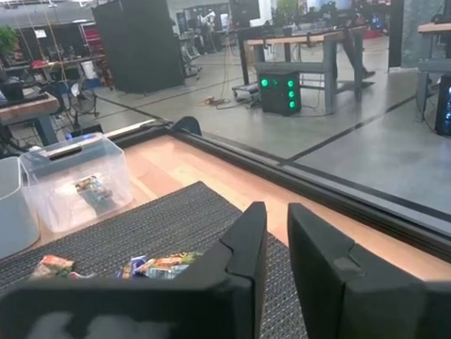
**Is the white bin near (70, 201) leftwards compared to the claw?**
yes

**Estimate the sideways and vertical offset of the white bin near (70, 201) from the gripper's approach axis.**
0.264 m left, 0.138 m down

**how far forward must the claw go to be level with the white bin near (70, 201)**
0.287 m

